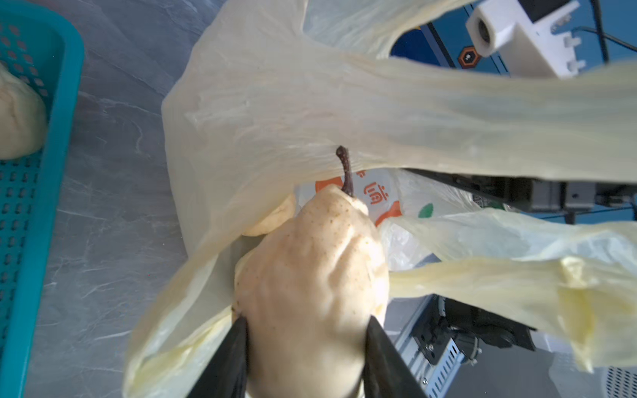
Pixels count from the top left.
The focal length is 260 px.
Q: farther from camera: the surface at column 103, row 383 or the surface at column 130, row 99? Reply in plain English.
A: The farther one is the surface at column 130, row 99.
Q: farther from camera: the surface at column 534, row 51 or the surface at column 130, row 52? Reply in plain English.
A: The farther one is the surface at column 130, row 52.
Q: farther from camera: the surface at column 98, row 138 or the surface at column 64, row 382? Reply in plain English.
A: The farther one is the surface at column 98, row 138.
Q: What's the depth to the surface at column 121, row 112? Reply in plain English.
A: Depth: 0.305 m.
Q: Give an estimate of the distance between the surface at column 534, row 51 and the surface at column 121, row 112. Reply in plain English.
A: The distance is about 0.413 m.
